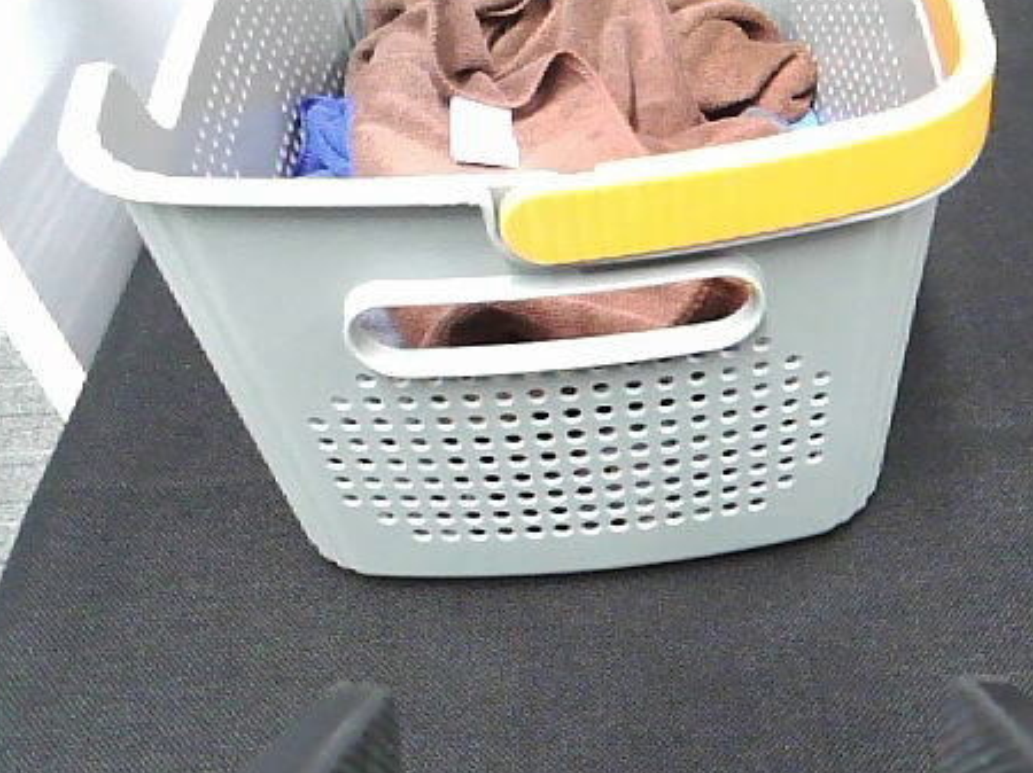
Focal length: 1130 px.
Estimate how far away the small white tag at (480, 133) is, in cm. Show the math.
Actual size ≈ 2.6 cm
Edge pixels: (448, 133), (513, 133)
Apparent size = 513 - 448 = 65 px
Distance from the camera = focal length * actual size / apparent size = 1130 * 2.6 / 65 = 45.2 cm
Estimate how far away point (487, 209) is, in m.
0.285
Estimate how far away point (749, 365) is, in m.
0.358
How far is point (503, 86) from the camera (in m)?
0.504
